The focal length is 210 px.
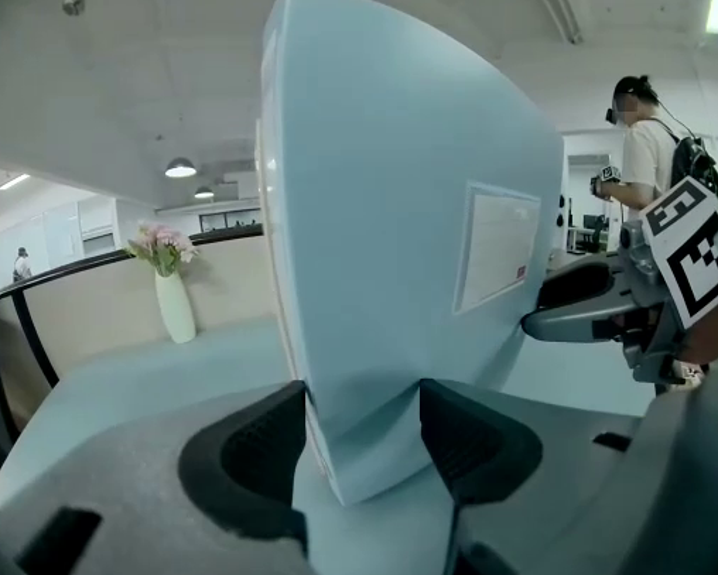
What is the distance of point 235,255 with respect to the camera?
0.533 meters

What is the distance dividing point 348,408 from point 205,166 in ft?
20.894

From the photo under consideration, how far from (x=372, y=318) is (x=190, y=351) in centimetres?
55.1

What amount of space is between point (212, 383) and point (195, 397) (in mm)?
42

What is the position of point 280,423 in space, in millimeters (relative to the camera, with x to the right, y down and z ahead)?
(-29, 50, 69)

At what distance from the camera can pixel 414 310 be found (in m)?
0.086

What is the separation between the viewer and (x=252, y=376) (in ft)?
1.180

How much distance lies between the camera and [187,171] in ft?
8.759

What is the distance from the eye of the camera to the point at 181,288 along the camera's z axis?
447mm

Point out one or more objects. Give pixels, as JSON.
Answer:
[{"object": "blue box", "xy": [392, 199]}, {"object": "white label", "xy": [499, 246]}]

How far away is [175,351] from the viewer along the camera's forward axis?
41.9 centimetres

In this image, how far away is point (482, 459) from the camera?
0.167 ft

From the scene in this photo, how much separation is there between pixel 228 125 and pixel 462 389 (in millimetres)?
5172

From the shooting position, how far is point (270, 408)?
64 mm

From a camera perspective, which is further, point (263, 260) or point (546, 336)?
point (263, 260)

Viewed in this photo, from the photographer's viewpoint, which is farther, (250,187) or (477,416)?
(250,187)

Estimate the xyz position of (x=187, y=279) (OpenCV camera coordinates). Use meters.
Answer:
(-0.452, -0.018, 0.474)

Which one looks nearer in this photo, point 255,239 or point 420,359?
point 420,359
